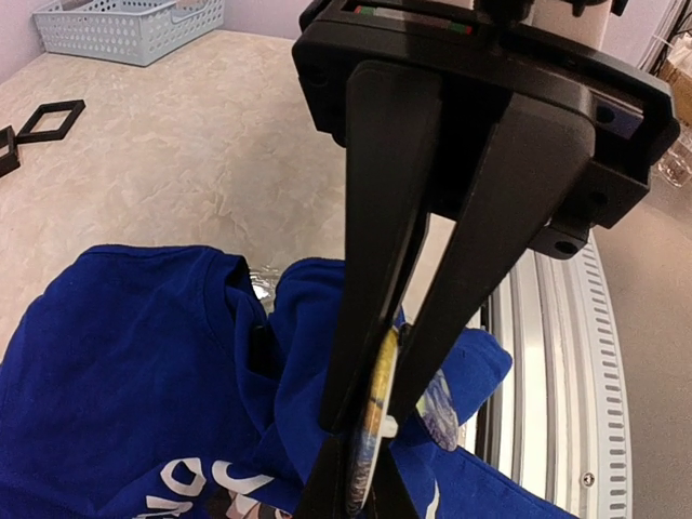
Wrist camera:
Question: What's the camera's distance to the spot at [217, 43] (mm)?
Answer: About 491 mm

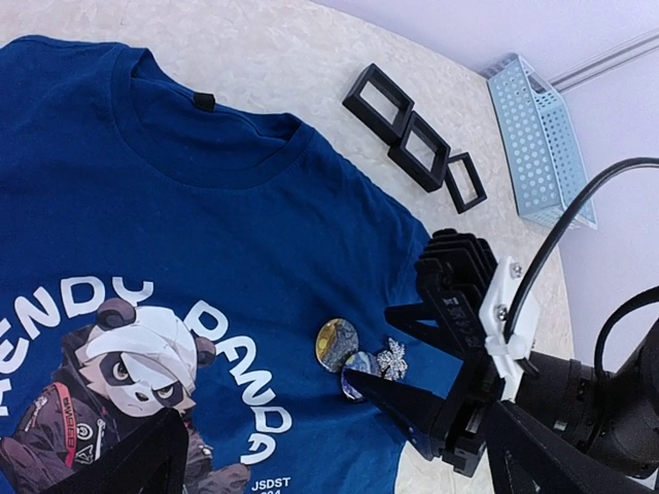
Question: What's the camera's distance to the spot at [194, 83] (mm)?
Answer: About 264 mm

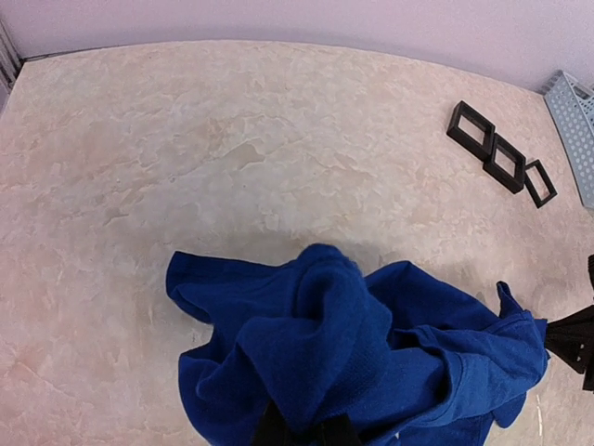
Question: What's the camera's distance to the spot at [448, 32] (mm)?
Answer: About 424 mm

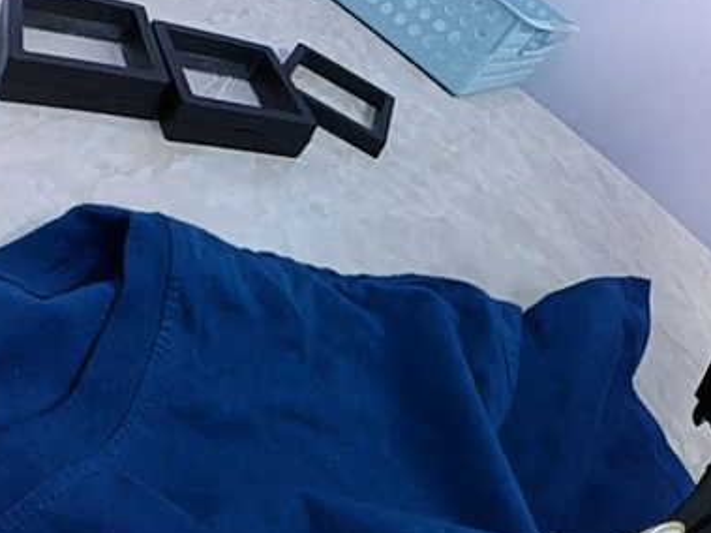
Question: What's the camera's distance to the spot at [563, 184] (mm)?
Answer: About 482 mm

